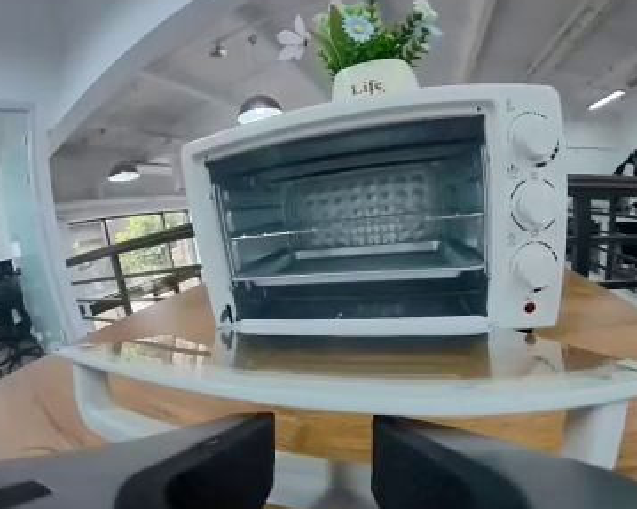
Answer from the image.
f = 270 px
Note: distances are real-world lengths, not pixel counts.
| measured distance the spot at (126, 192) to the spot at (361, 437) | 20.9 ft. |
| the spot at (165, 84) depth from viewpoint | 11.8 ft. |
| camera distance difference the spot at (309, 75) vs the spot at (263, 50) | 2.7 ft. |
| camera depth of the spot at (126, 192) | 16.2 ft. |
